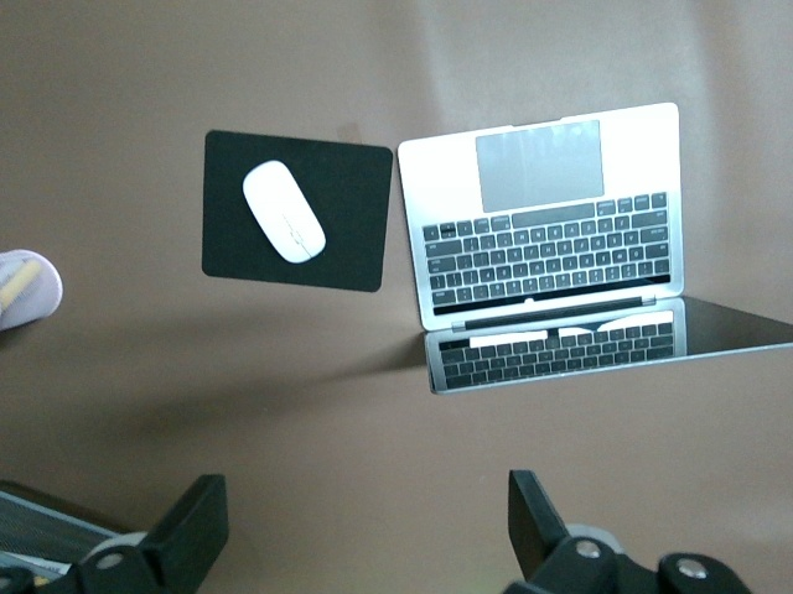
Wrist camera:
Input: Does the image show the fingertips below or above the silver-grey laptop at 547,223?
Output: Below
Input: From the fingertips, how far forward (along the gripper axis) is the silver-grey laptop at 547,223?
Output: 37.8 centimetres
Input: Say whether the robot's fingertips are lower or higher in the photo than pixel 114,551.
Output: Higher
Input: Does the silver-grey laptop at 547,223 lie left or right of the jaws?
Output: Right
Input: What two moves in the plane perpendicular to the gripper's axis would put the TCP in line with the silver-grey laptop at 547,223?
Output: 17.2 centimetres to the right, 11.7 centimetres up
